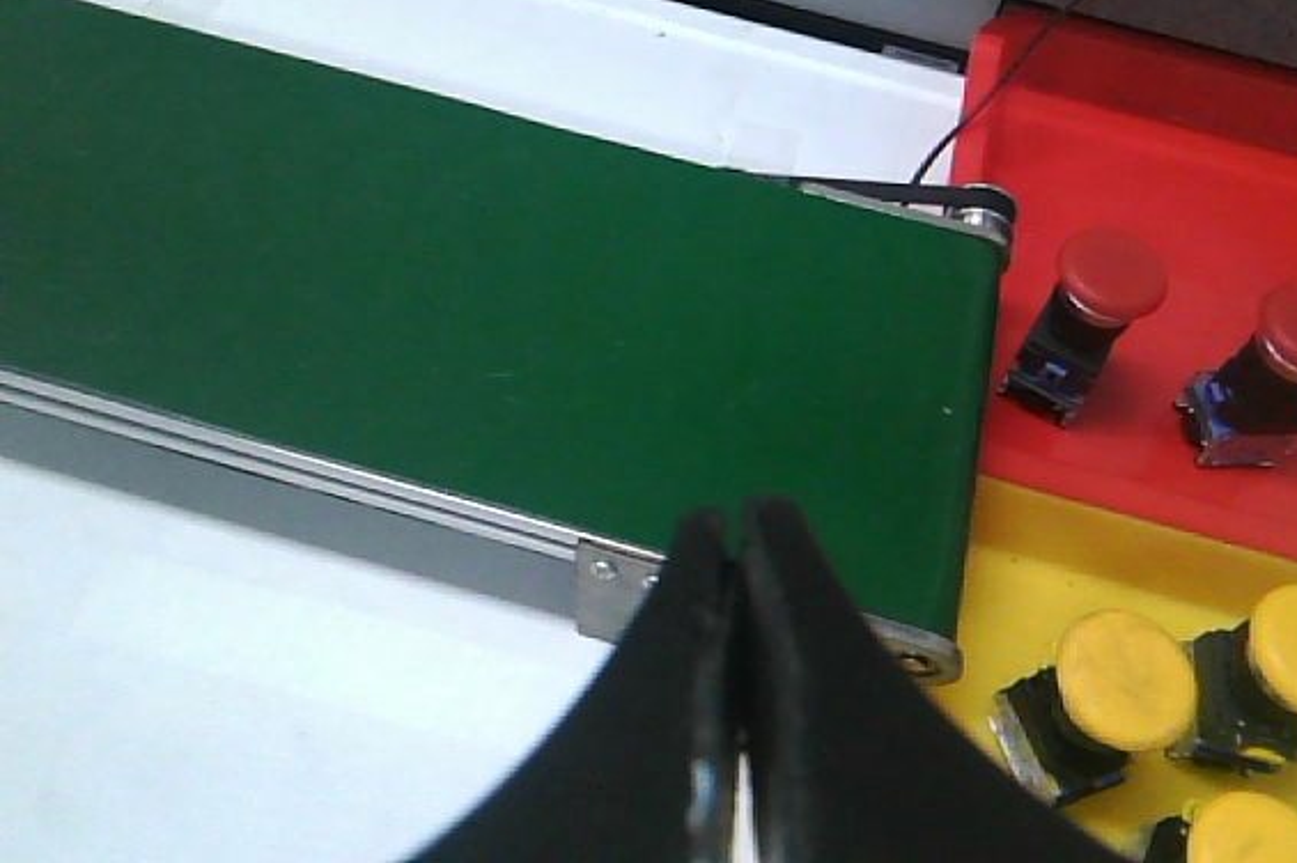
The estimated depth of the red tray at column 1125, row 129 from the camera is 54.2 centimetres.
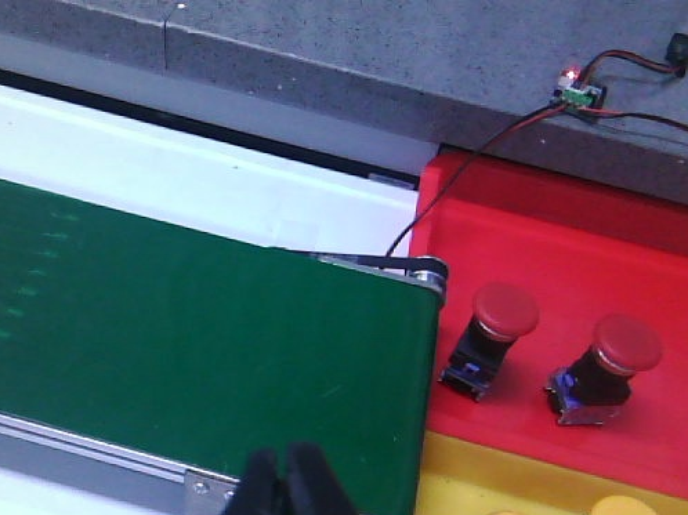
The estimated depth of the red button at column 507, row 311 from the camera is 38.9 centimetres.
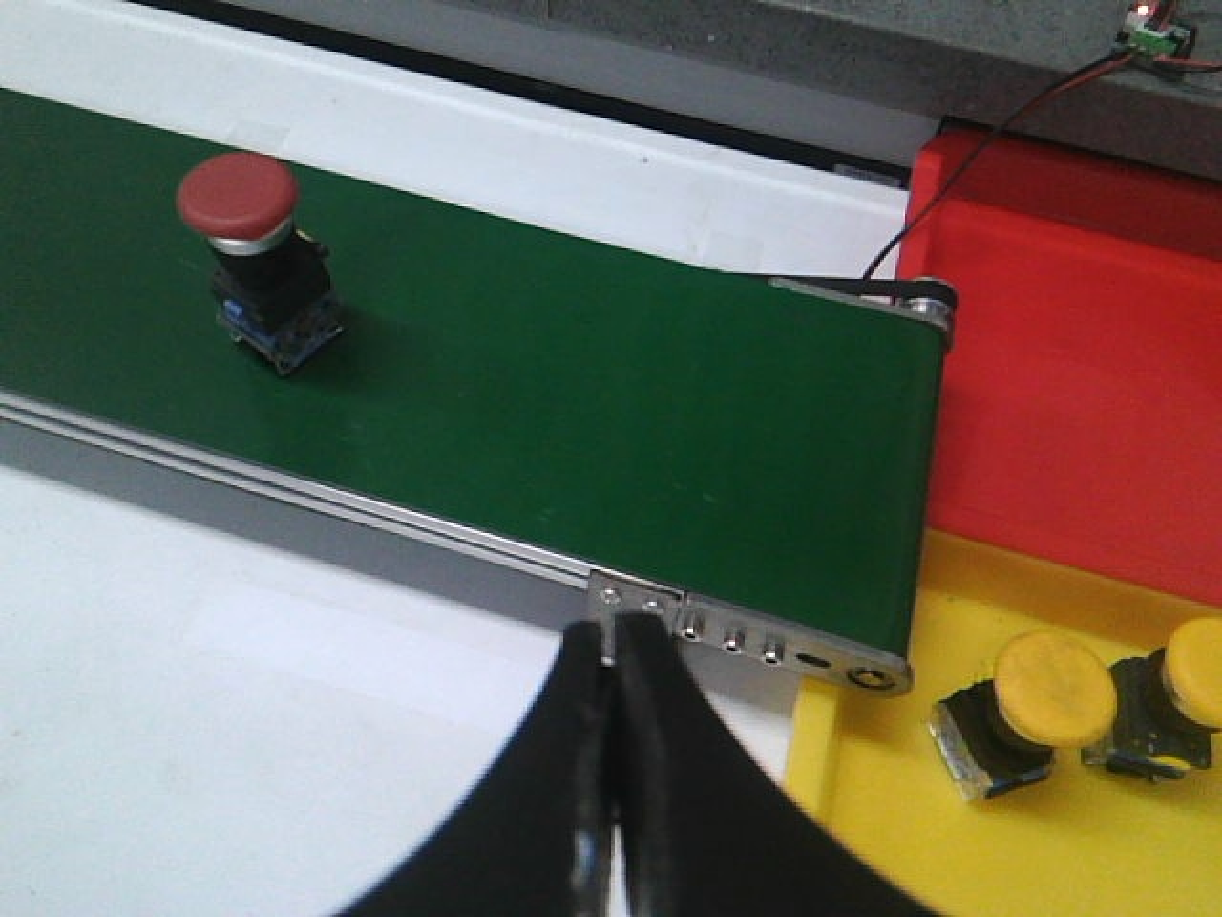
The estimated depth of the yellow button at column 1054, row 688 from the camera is 30.4 centimetres.
